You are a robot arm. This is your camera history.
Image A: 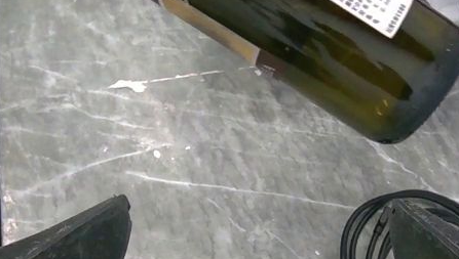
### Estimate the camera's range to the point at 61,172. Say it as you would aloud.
Forty-one centimetres

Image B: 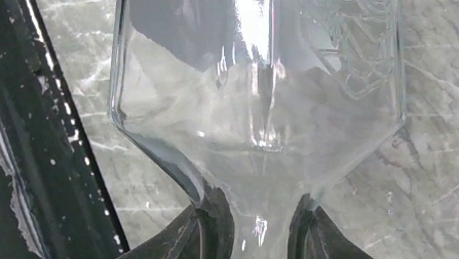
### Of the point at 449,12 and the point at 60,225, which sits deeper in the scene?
The point at 60,225

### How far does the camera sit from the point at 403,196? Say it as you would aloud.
Twenty-six centimetres

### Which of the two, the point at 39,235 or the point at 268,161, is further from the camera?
The point at 39,235

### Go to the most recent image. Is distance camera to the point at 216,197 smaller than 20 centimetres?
Yes

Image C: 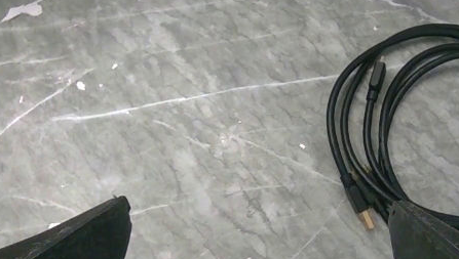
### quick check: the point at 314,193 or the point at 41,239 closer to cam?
The point at 41,239

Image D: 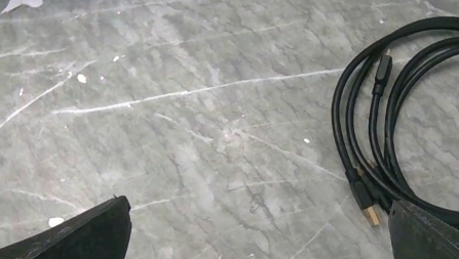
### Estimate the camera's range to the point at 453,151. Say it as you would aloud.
Twenty-nine centimetres

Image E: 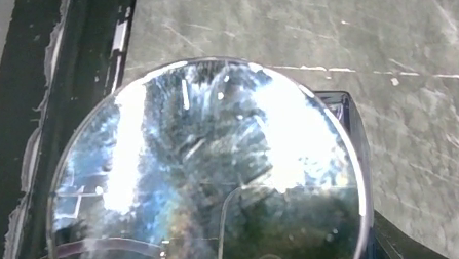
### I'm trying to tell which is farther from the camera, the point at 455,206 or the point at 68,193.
The point at 455,206

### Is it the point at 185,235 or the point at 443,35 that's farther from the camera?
The point at 443,35

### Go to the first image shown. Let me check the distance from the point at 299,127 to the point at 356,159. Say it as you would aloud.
Seven centimetres

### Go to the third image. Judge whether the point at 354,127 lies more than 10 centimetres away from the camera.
Yes

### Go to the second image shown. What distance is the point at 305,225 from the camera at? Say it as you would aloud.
Twelve centimetres

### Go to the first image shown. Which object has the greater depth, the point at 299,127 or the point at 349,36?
The point at 299,127

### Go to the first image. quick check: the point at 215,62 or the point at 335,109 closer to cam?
The point at 335,109

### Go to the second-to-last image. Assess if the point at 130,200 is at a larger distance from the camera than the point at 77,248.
Yes

